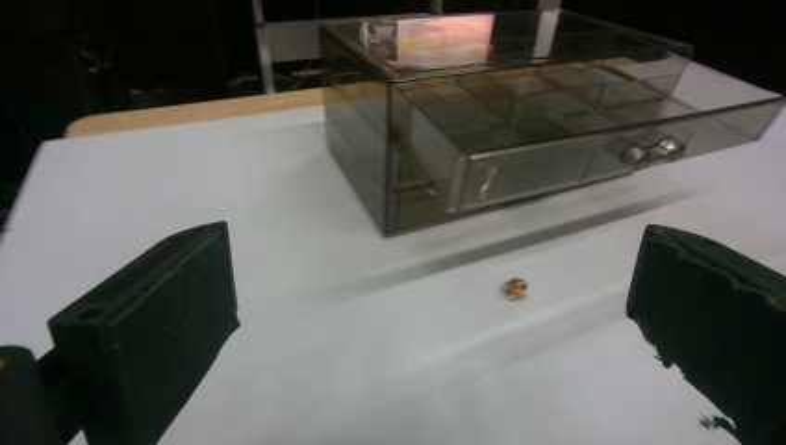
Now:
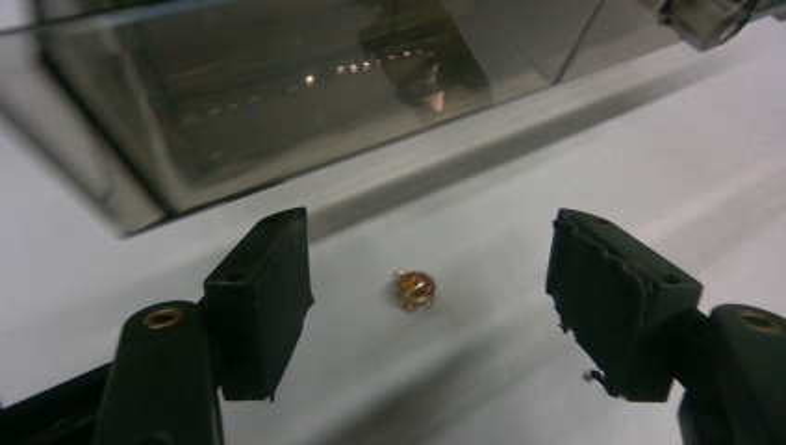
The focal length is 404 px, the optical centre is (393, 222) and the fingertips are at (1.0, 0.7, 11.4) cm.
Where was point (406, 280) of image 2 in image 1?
[512, 282]
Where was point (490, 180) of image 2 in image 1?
[549, 245]
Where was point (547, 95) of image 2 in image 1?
[573, 198]
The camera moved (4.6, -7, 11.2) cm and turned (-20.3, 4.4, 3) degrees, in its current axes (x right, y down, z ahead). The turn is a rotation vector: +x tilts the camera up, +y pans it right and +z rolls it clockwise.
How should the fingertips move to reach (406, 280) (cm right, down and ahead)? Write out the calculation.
In image 1: (512, 282)
Lens distortion: small
With the camera's turn undone = (512, 282) rotated by (20.3, -4.4, -3) degrees = (479, 132)
Disparity in y = 132 - 280 = -148 px
Pixels from centre = 132 - 222 = -90 px
Depth = (focal length * move down - pixels from centre * move ahead) / disparity = (404 * (-7) - (-90) * 11.2) / (-148) = (-2828 - (-1008)) / (-148) = -1820 / (-148) = 12.3 cm
Right of the camera = (x - centre x) * depth / focal length = (406 - 393) * 12.3 / 404 = 0.4 cm
Down from the camera = (y - centre y) * depth / focal length = (280 - 222) * 12.3 / 404 = 1.8 cm
Offset = (right, down, depth) - fingertips = (0.4, 1.8, 12.3) - (1.0, 0.7, 11.4) = (-0.6, 1.1, 0.9) cm
Between the fingers? maybe
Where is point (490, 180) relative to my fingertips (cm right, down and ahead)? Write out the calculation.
In image 1: (549, 245)
Lens distortion: small
With the camera's turn undone = (549, 245) rotated by (20.3, -4.4, -3) degrees = (518, 92)
Disparity in y = 92 - 180 = -88 px
Pixels from centre = 92 - 222 = -130 px
Depth = (focal length * move down - pixels from centre * move ahead) / disparity = (404 * (-7) - (-130) * 11.2) / (-88) = (-2828 - (-1456)) / (-88) = -1372 / (-88) = 15.6 cm
Right of the camera = (x - centre x) * depth / focal length = (490 - 393) * 15.6 / 404 = 3.7 cm
Down from the camera = (y - centre y) * depth / focal length = (180 - 222) * 15.6 / 404 = -1.6 cm
Offset = (right, down, depth) - fingertips = (3.7, -1.6, 15.6) - (1.0, 0.7, 11.4) = (2.7, -2.3, 4.2) cm
Between the fingers? no
